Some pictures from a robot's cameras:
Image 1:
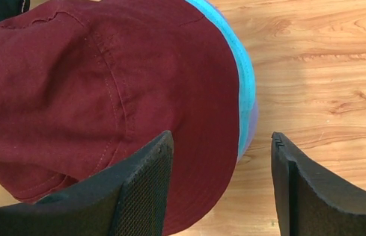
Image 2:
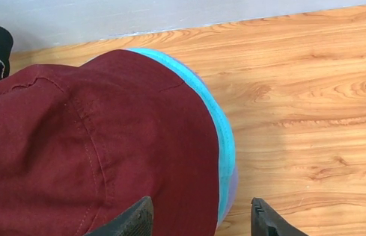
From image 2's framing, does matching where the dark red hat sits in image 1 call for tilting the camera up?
no
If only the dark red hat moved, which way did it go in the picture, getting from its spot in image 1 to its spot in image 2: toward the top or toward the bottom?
toward the bottom
